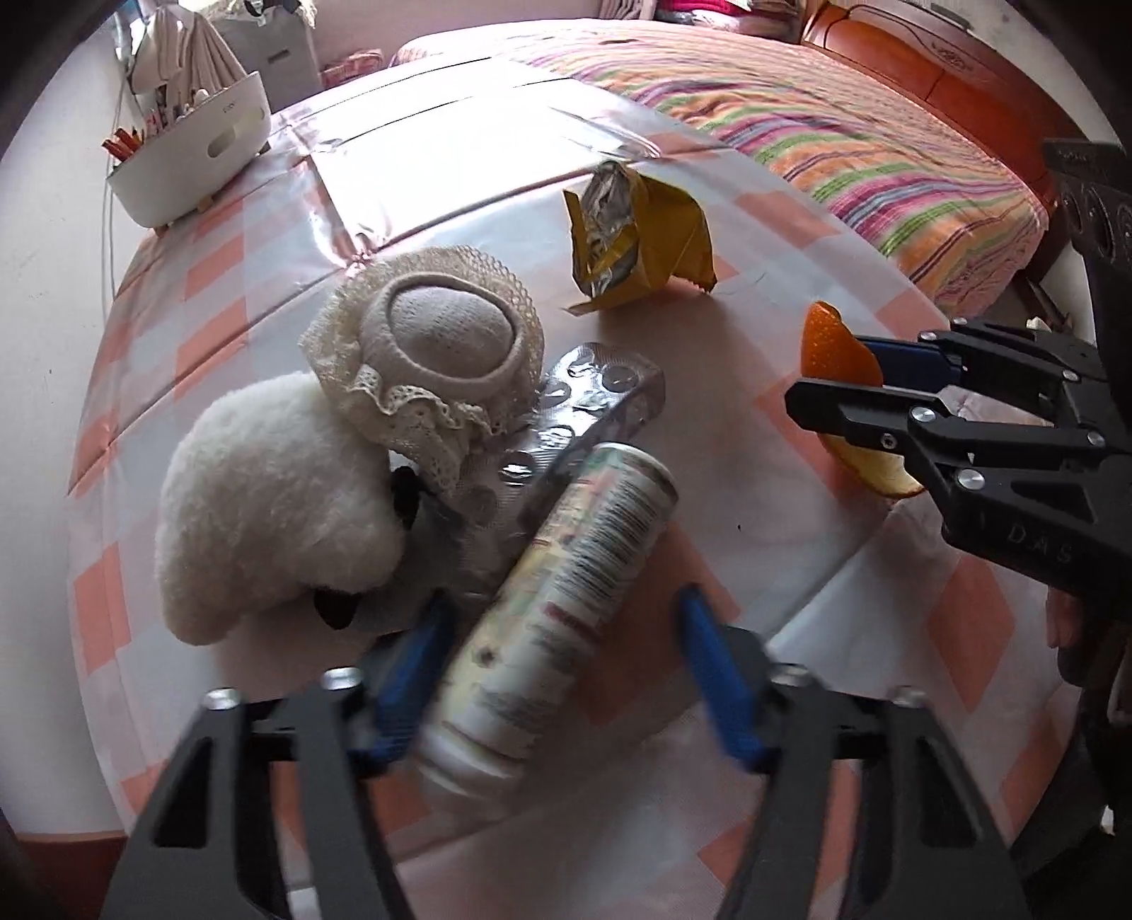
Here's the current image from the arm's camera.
Q1. Estimate the distance that separates the peel seen at (825, 340) and the silver blister pack seen at (595, 397).
Options: 0.078 m | 0.052 m
A1. 0.078 m

Q2. gripper aperture needed for the white printed tube seen at (567, 581)?
Options: 0.058 m | 0.027 m
A2. 0.027 m

Q3. Of the white printed tube seen at (567, 581) and the checked tablecloth seen at (460, 163), which has the smaller depth?
Options: the checked tablecloth | the white printed tube
A3. the white printed tube

